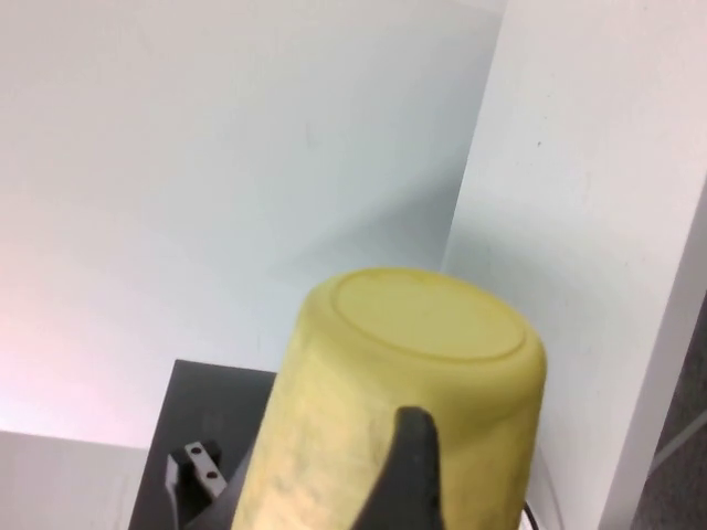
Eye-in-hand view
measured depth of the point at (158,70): 119 centimeters
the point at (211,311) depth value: 130 centimeters
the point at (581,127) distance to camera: 79 centimeters
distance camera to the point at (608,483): 62 centimeters
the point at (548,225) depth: 82 centimeters
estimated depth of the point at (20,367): 127 centimeters
